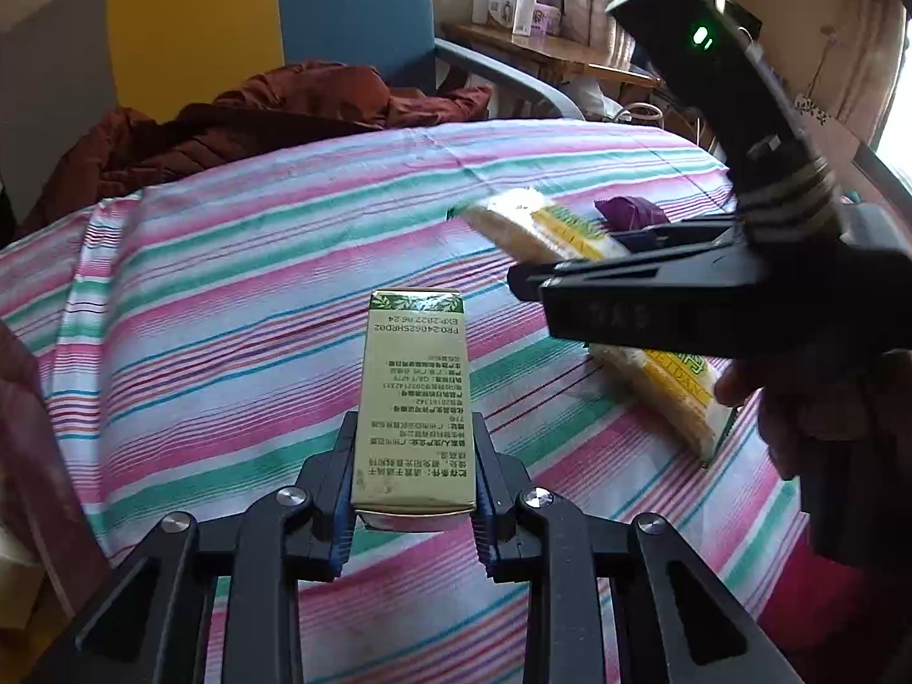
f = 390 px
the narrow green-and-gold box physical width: 2.9 cm
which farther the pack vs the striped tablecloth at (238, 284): the striped tablecloth
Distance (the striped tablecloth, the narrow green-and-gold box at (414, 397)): 17.5 cm
